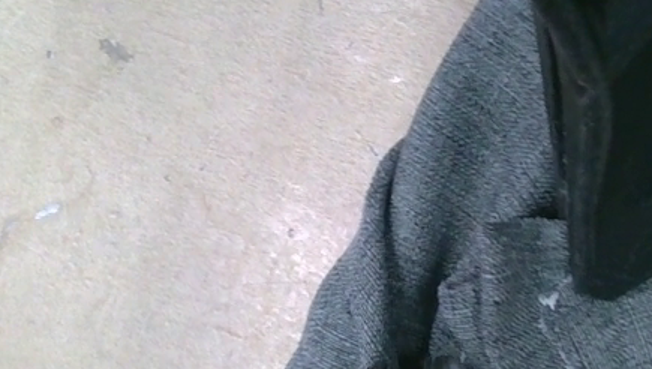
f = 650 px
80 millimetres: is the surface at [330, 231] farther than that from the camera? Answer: Yes.
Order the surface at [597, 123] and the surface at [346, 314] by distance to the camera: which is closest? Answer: The surface at [597, 123].
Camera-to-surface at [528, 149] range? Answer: 146 millimetres.
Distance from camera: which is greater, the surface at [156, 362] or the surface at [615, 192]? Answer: The surface at [156, 362].
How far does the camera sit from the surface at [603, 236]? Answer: 118 millimetres.
